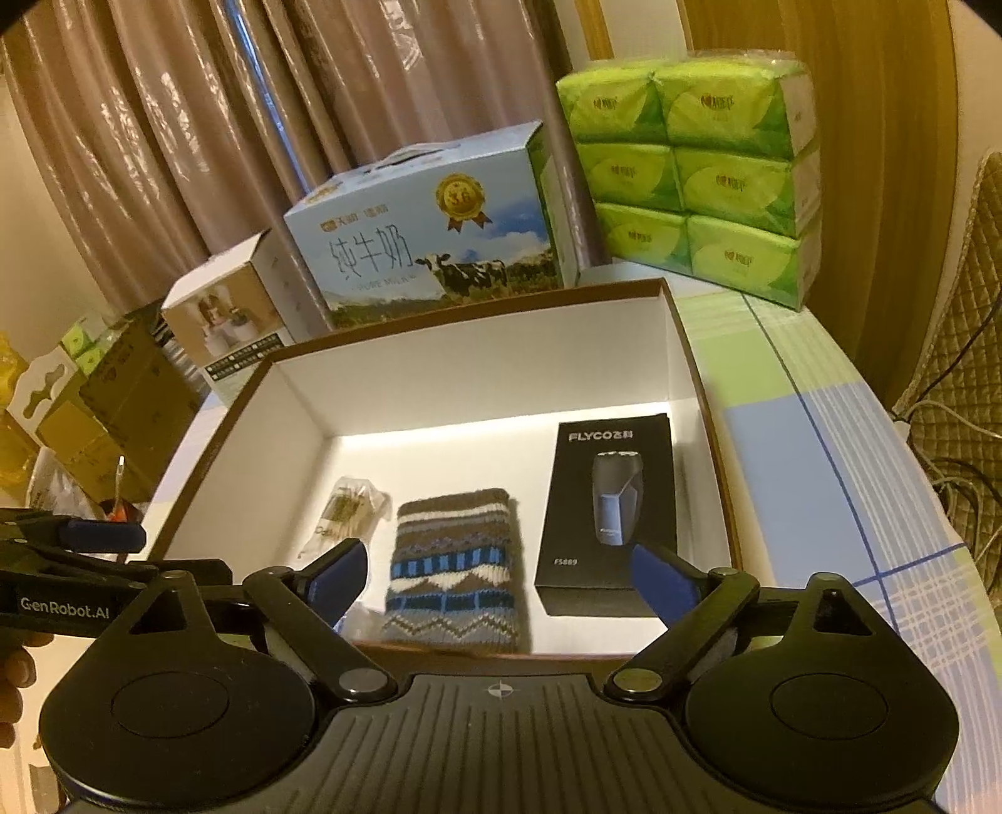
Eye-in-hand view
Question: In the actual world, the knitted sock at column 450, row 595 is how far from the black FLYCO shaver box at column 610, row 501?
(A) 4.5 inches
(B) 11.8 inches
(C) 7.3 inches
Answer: (A)

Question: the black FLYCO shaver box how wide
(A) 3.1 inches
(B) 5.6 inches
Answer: (A)

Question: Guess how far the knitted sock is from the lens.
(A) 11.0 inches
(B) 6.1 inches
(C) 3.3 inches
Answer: (A)

